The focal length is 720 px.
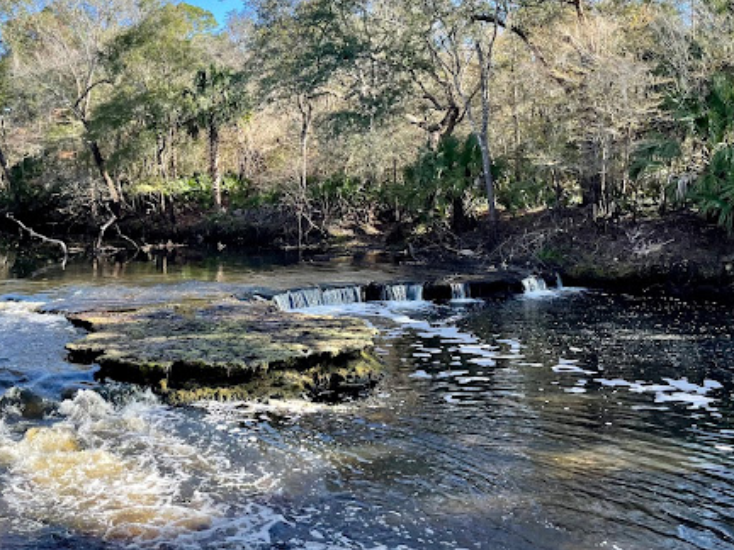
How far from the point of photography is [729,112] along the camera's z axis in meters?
17.8

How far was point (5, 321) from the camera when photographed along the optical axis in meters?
13.6

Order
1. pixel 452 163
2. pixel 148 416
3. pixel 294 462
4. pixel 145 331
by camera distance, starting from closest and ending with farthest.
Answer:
pixel 294 462, pixel 148 416, pixel 145 331, pixel 452 163

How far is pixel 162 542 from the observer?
5.52 metres

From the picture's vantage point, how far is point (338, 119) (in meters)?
25.5

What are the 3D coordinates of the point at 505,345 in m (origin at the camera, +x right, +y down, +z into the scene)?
(2.27, 1.15, 12.54)

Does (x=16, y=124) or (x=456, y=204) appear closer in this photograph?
(x=456, y=204)

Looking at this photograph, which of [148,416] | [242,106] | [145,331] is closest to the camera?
[148,416]

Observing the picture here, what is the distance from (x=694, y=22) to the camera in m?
19.7

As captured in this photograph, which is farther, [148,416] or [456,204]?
[456,204]

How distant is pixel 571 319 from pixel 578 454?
7.56 m

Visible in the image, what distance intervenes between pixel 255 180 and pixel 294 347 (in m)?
24.5

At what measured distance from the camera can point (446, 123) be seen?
26694 mm

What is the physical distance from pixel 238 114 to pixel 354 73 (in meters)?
8.40

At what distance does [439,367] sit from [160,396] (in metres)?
4.14

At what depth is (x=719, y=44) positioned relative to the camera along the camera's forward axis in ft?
61.1

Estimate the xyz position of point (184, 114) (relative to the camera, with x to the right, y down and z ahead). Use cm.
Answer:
(-818, -720, 3133)

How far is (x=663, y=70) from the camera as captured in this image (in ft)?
64.8

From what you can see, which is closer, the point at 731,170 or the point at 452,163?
the point at 731,170

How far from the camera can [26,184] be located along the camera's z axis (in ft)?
122

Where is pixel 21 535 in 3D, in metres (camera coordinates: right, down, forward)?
(-2.65, 2.00, 5.45)

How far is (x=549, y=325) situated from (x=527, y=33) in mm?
12787

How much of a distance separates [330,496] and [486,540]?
139cm
